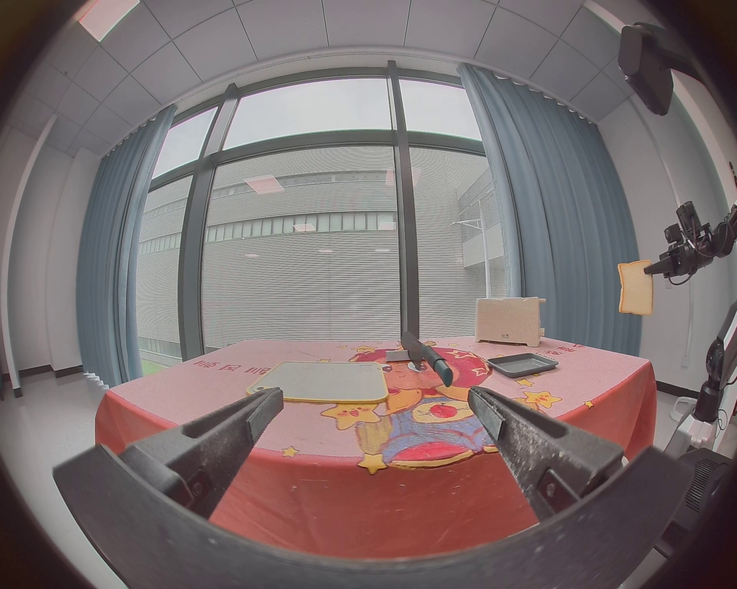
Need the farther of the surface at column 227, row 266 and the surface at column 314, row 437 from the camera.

The surface at column 227, row 266

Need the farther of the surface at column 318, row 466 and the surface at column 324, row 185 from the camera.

The surface at column 324, row 185

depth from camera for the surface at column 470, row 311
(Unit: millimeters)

Approx. 1177 mm

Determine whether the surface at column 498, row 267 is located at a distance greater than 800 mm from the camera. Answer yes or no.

Yes

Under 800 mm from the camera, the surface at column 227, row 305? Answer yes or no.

No

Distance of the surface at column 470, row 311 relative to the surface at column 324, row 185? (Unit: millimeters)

Approx. 1246 mm

